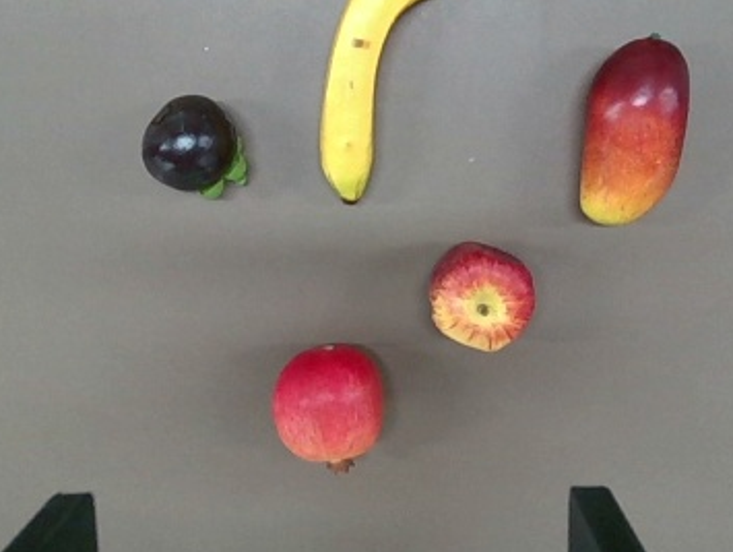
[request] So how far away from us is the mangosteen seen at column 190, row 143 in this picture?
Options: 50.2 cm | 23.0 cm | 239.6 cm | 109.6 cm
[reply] 50.2 cm
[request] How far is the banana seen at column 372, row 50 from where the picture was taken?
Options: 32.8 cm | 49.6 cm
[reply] 49.6 cm
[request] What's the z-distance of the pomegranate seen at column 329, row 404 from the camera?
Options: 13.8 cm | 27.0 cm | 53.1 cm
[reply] 53.1 cm
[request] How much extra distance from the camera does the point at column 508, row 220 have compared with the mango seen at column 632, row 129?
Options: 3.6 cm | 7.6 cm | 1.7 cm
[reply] 7.6 cm
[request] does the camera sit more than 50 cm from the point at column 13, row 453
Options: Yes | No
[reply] Yes
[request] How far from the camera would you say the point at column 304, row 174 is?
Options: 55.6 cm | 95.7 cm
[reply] 55.6 cm
